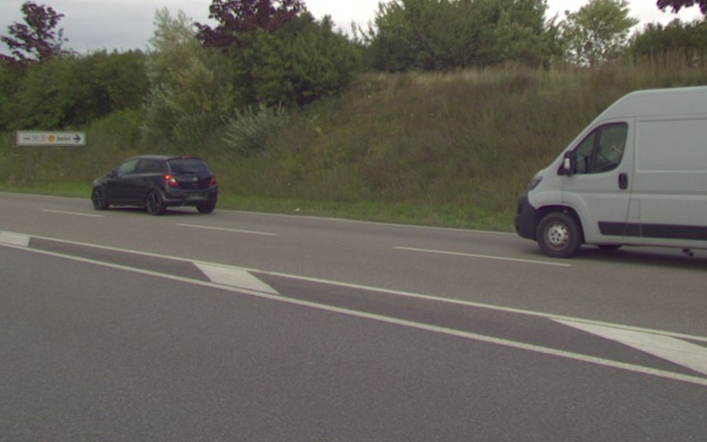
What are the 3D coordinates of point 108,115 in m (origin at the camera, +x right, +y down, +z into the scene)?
(-13.12, -5.51, 41.42)

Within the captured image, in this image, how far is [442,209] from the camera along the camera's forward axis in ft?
67.1

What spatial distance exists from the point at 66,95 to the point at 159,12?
9.49 meters

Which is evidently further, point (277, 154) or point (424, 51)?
point (424, 51)

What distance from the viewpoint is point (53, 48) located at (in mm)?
46983

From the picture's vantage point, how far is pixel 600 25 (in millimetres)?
31115

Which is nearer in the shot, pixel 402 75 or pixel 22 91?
pixel 402 75

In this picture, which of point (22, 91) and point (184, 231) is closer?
point (184, 231)

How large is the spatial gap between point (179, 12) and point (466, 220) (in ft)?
64.0

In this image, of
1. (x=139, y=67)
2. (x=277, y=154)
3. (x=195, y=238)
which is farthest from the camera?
(x=139, y=67)

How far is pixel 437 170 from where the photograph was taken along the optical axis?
21.9 m

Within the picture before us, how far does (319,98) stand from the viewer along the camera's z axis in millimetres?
30618

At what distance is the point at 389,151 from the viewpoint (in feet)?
80.3

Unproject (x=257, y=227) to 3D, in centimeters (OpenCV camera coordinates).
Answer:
(-201, 13, 1640)

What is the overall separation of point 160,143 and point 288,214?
47.7ft

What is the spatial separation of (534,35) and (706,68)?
522 inches

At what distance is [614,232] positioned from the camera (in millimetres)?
10744

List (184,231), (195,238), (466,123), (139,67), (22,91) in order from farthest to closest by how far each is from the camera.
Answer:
(22,91) → (139,67) → (466,123) → (184,231) → (195,238)

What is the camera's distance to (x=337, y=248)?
12307mm

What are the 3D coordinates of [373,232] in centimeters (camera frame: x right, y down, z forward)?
(42, 21, 1573)

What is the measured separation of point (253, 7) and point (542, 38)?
1258cm

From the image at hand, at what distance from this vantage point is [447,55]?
1296 inches

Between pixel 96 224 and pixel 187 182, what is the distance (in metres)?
2.43
